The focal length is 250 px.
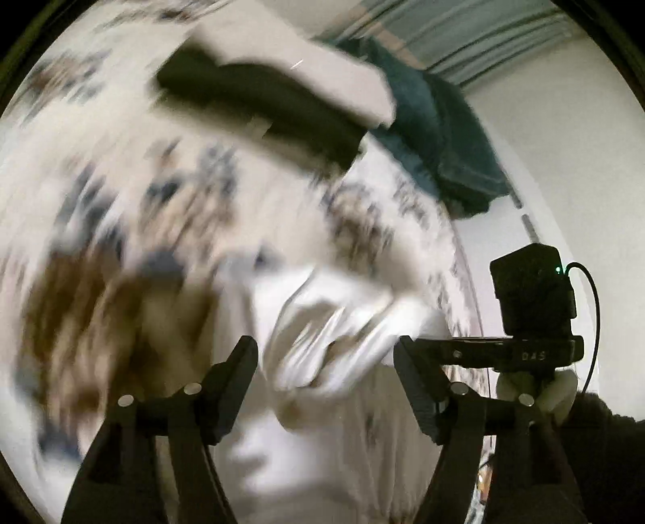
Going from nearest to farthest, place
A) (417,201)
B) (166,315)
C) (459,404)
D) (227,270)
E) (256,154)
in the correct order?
1. (459,404)
2. (166,315)
3. (227,270)
4. (256,154)
5. (417,201)

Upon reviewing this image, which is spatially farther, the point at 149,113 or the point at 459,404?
the point at 149,113

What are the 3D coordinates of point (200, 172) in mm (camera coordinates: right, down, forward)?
(-136, -110, 227)

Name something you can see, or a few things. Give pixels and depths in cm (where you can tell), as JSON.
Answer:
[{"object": "teal garment", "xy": [444, 146], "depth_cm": 63.9}, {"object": "white wall", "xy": [571, 160]}, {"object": "small white garment", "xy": [330, 323]}, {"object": "floral bedspread", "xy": [120, 210], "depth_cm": 15.5}]

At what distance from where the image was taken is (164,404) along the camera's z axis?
0.199ft

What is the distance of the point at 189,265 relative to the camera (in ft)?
0.62

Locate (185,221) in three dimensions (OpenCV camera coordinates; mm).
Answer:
(-130, -49, 199)

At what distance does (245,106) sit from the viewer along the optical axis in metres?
0.25

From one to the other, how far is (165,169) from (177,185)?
0.03 metres

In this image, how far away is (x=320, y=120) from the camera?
0.882 ft

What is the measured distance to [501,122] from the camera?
0.89 m

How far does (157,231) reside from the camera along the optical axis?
177 mm

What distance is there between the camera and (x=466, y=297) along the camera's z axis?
0.68 meters

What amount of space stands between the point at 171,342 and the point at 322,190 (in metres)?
0.29

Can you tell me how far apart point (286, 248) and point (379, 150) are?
48.2 cm

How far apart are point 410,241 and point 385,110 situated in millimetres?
298

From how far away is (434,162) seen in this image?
0.66 metres

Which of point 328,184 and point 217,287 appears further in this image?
point 328,184
